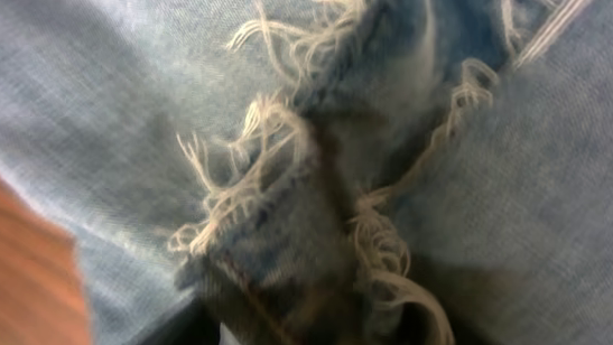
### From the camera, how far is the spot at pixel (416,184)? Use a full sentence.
In camera coordinates, the spot at pixel (416,184) has a depth of 9.5 cm.

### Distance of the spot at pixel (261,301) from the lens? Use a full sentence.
Relative to the camera, the spot at pixel (261,301) sits at a depth of 9.4 cm.

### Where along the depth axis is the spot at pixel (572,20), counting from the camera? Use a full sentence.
In this image, the depth of the spot at pixel (572,20) is roughly 8.7 cm.

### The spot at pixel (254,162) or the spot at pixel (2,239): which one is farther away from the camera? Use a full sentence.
Between the spot at pixel (254,162) and the spot at pixel (2,239), the one lying at greater depth is the spot at pixel (2,239).

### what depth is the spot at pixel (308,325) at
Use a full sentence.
The camera is separated from the spot at pixel (308,325) by 9.4 cm.

